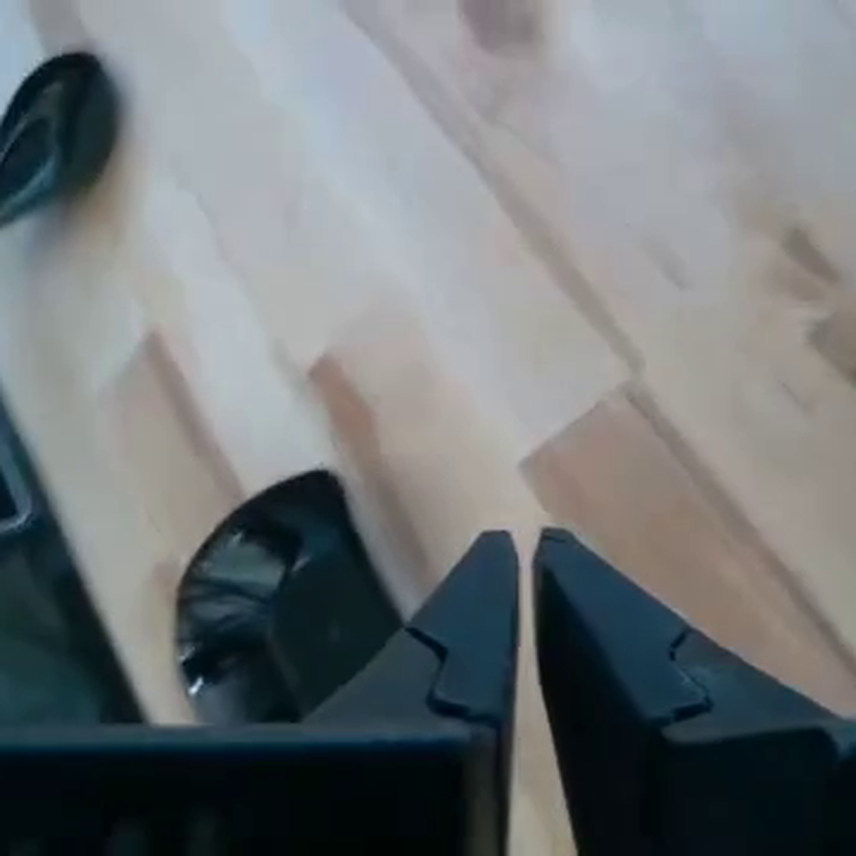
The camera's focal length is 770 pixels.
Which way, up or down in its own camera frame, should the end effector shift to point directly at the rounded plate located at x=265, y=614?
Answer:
down
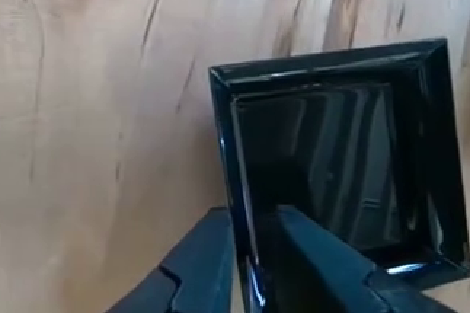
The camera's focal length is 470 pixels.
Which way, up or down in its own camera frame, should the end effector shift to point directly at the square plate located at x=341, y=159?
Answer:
up
